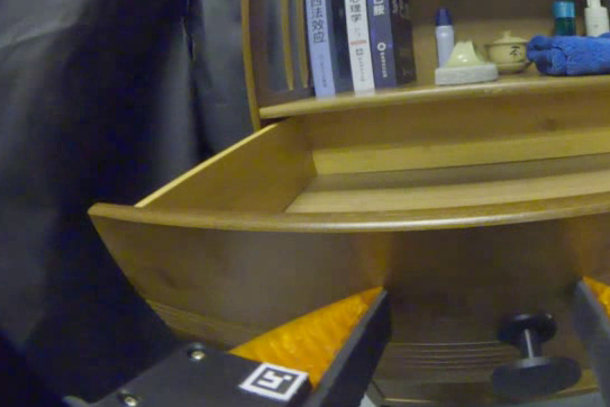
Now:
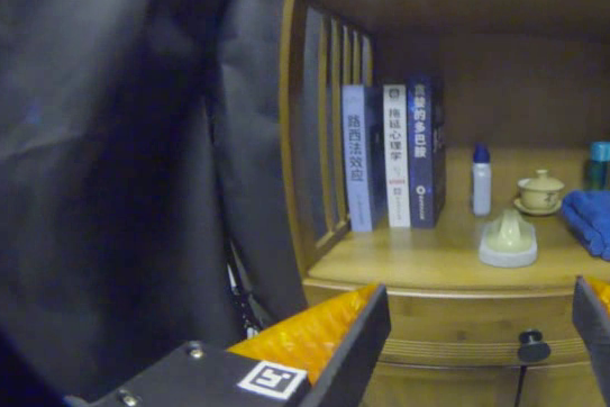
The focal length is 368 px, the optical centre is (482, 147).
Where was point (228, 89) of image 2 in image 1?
[205, 5]
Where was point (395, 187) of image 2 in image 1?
[357, 47]
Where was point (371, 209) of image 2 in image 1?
[333, 71]
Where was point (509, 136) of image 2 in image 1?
[473, 11]
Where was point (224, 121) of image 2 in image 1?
[202, 34]
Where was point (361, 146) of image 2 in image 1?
[322, 11]
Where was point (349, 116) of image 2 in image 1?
out of view
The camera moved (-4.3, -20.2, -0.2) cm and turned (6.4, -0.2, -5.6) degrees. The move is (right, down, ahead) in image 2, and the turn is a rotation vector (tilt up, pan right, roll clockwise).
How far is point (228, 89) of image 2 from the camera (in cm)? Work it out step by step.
In image 1: (205, 5)
Lens distortion: too large to triangulate
Estimated depth ≈ 59.6 cm
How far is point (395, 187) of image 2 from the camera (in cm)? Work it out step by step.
In image 1: (357, 47)
Lens distortion: too large to triangulate
Estimated depth ≈ 55.1 cm
